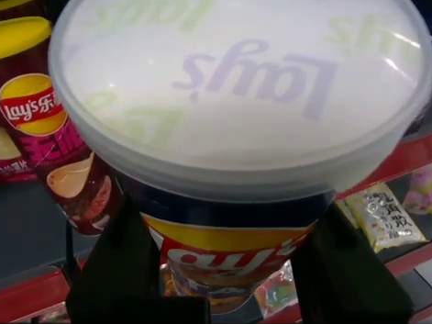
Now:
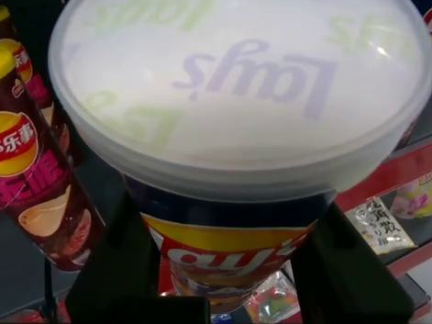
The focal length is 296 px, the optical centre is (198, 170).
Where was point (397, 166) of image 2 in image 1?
[407, 152]
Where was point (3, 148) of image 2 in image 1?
[38, 108]
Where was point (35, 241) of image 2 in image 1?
[59, 203]
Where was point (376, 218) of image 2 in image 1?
[387, 212]
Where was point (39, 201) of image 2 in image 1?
[67, 162]
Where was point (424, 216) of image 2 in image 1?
out of view
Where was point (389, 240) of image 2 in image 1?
[400, 233]
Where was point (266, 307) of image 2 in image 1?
[273, 292]
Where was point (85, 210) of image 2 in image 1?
[106, 176]
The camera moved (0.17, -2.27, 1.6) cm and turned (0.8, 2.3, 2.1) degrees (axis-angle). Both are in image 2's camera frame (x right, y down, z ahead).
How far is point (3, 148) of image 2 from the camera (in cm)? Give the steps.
Same point in image 1: (38, 108)
Lens distortion: small
Corrected for the turn = (38, 108) rotated by (-0.8, -2.3, -2.1) degrees = (21, 117)
Parallax in y = 117 - 148 = -31 px
Pixels from centre = 117 - 170 = -53 px
Depth = (focal length * move down - pixels from centre * move ahead) / parallax = (296 * (-2.27) - (-53) * 1.6) / (-31) = (-671.92 - (-84.8)) / (-31) = -587.12 / (-31) = 18.9 cm
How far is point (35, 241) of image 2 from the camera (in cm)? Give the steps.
Same point in image 1: (59, 203)
Lens distortion: small
Corrected for the turn = (59, 203) rotated by (-0.8, -2.3, -2.1) degrees = (45, 213)
Parallax in y = 213 - 241 = -28 px
Pixels from centre = 213 - 170 = 43 px
Depth = (focal length * move down - pixels from centre * move ahead) / parallax = (296 * (-2.27) - 43 * 1.6) / (-28) = (-671.92 - 68.8) / (-28) = -740.72 / (-28) = 26.5 cm
